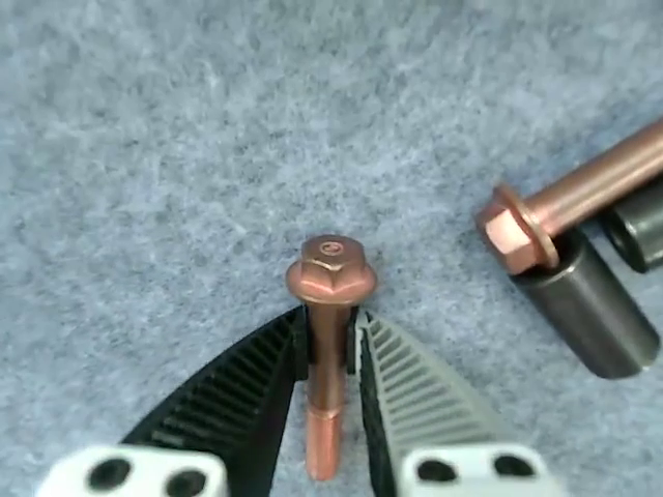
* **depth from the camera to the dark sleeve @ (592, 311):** 0.101 meters
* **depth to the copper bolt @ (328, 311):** 0.110 meters
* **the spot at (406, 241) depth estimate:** 0.114 meters
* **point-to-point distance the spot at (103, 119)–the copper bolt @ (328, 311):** 0.066 meters
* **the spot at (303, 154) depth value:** 0.105 meters
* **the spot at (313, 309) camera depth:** 0.112 meters
